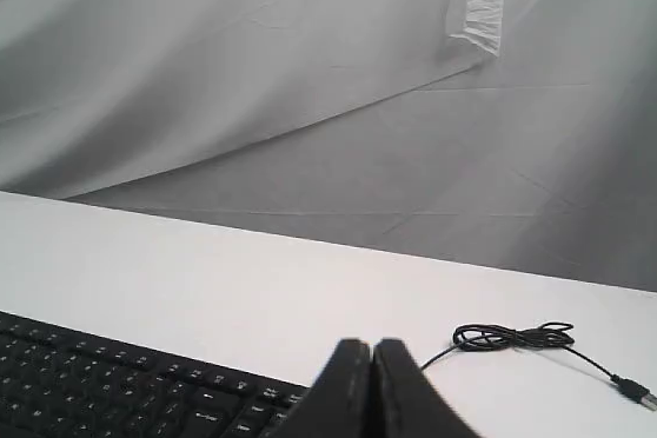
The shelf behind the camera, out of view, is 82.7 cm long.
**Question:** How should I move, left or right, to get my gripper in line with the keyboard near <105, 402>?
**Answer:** Left.

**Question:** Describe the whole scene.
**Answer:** A black keyboard lies at the lower left of a white table, and a bundled black USB cable lies to the right. Dark gripper fingers reach in from the bottom edge. A wrinkled grey sheet hangs behind the table.

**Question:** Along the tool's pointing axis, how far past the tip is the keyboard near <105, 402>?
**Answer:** Roughly 24.3 cm.

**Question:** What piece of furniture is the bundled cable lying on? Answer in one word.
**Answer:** Table

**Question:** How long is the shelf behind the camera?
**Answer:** The shelf is 82.7 cm long.

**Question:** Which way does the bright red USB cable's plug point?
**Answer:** The cable is black; its plug points right.

